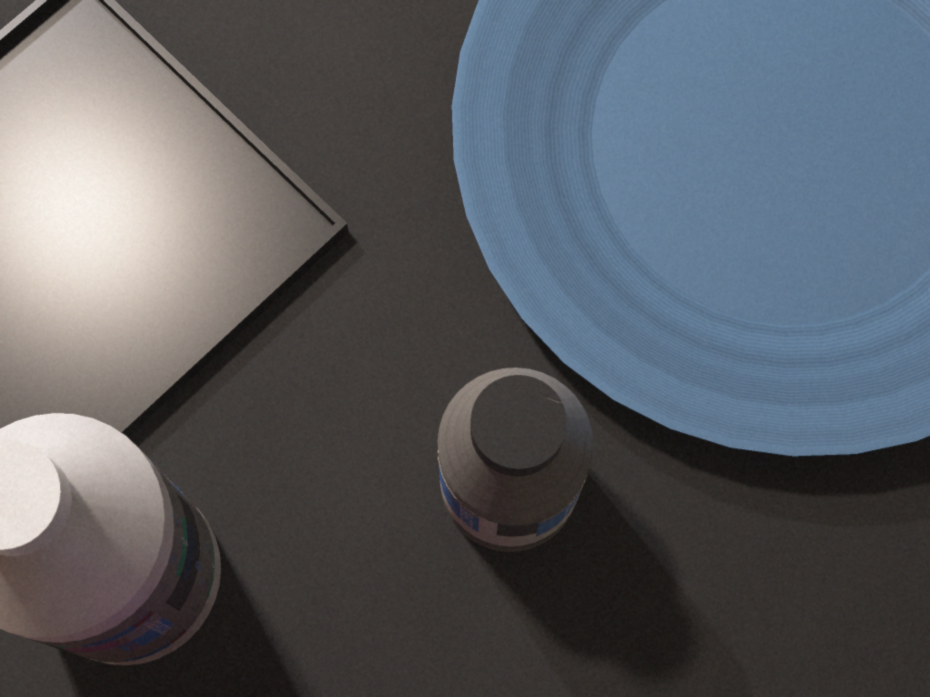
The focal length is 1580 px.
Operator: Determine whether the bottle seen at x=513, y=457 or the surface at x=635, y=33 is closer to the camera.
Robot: the bottle seen at x=513, y=457
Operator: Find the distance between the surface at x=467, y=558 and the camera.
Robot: Approximately 58.6 cm.
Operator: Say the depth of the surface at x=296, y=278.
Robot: I'd estimate 61.2 cm.
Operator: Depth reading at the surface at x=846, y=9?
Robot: That's 64.1 cm.
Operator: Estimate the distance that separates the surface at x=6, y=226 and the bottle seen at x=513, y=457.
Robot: 24.7 cm or so.
